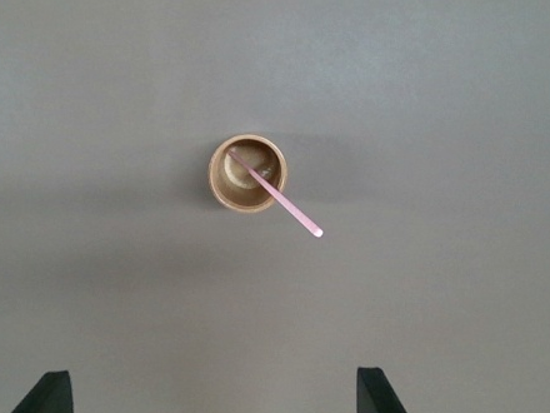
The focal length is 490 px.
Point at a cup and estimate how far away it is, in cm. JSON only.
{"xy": [234, 187], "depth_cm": 60.6}
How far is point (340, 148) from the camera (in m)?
0.614
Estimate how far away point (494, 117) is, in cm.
60.0
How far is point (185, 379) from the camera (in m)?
0.682
